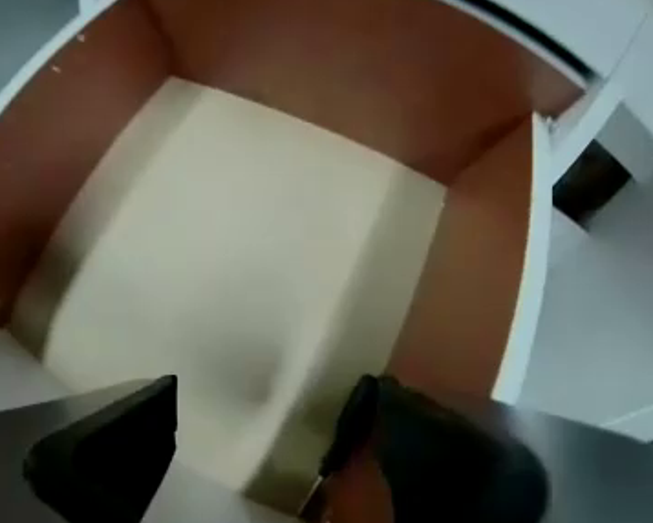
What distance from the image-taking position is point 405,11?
11.0 cm

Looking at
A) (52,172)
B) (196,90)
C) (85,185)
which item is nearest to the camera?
(52,172)

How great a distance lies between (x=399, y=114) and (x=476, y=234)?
0.09 metres

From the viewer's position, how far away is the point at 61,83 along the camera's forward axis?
9.6cm

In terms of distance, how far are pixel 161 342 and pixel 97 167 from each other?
14.0 centimetres

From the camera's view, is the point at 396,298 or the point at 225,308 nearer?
the point at 225,308

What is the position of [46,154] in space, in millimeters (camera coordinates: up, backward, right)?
(65, -109, -168)

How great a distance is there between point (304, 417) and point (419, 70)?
0.699 feet

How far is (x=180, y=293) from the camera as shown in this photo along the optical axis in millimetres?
153

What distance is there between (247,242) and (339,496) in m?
0.15

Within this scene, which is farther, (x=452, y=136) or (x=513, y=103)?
(x=452, y=136)

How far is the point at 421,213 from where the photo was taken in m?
0.20

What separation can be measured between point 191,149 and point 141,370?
0.15 meters

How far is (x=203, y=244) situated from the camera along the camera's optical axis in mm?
162

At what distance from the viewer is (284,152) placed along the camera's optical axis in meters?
0.19

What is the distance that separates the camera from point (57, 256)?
137 mm

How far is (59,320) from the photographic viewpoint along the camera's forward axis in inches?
5.13

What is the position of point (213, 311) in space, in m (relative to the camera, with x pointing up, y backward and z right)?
(-0.031, -0.155, -0.067)

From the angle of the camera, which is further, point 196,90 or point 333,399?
point 196,90

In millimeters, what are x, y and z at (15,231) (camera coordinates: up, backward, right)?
(16, -107, -191)

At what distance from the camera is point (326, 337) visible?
0.544ft

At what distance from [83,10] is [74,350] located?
0.22 metres

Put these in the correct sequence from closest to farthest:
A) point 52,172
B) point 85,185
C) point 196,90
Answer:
point 52,172 → point 85,185 → point 196,90
